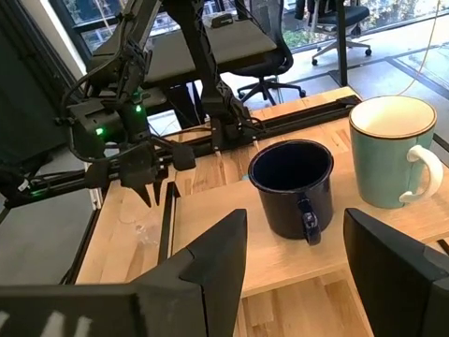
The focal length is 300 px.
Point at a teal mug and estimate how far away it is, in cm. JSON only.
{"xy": [392, 120], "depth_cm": 34.1}
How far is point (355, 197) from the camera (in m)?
0.425
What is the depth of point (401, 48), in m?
3.568
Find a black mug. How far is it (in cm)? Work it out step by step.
Pixel: (290, 168)
Opposite edges: (290, 237), (291, 140)
Apparent span = √((291 - 290)² + (237 - 140)²) = 97 px
True span ≈ 12.5 cm
Depth = focal length · true span / apparent span = 300 · 12.5 / 97 = 38.7 cm
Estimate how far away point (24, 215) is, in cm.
230.3
